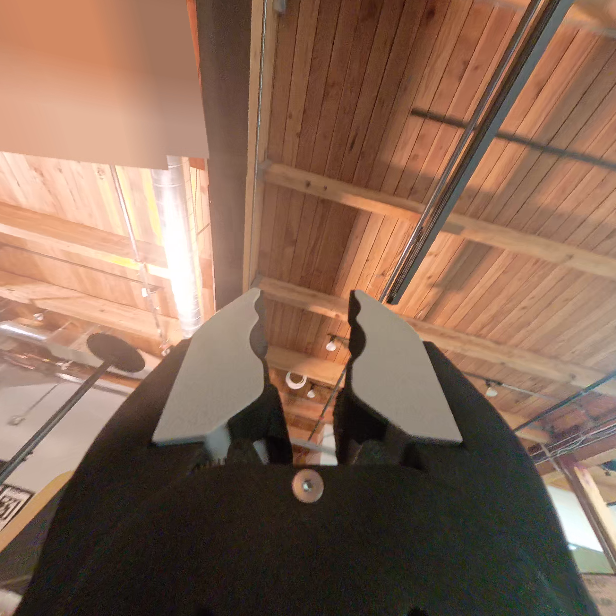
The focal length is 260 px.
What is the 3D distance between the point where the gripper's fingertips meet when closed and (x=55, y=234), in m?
4.02

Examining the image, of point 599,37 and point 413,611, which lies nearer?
point 413,611

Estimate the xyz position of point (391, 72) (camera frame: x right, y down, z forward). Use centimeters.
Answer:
(57.5, -162.3, 177.7)

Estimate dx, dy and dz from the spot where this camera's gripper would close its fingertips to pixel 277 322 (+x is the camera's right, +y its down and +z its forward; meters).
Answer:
(-0.425, 0.206, 3.440)

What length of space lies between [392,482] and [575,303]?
12.119 feet

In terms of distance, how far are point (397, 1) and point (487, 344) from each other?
3.13 metres

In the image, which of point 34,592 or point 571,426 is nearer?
point 34,592

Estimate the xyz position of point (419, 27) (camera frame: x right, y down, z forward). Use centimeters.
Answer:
(70.1, -176.2, 162.1)

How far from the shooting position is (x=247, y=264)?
2.61 m

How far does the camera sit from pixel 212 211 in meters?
2.08

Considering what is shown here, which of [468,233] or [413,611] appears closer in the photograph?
[413,611]

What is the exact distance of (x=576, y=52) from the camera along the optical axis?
156.7 centimetres

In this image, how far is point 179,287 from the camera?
2.37 metres

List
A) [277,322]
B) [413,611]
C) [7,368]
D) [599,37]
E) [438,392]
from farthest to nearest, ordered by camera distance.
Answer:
1. [7,368]
2. [277,322]
3. [599,37]
4. [438,392]
5. [413,611]

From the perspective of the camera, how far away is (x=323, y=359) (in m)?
3.92

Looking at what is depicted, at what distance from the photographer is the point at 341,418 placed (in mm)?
97

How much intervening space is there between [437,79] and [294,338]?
3016 mm

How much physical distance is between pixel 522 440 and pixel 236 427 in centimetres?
571.2

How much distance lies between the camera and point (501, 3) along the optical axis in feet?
4.91

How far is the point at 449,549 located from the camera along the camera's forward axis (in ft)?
0.14

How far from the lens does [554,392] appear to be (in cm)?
343.4

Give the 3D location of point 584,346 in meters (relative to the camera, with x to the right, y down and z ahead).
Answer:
(3.110, 0.436, 2.911)

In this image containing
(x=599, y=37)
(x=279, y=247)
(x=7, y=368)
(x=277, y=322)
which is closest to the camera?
(x=599, y=37)

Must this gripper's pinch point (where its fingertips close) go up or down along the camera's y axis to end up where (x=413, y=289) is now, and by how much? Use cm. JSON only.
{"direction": "up", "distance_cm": 19.2}

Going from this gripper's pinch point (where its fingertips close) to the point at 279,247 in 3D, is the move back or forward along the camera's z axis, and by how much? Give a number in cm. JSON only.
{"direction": "forward", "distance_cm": 268.9}

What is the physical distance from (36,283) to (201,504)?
221.13 inches

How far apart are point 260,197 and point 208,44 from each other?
108.6cm
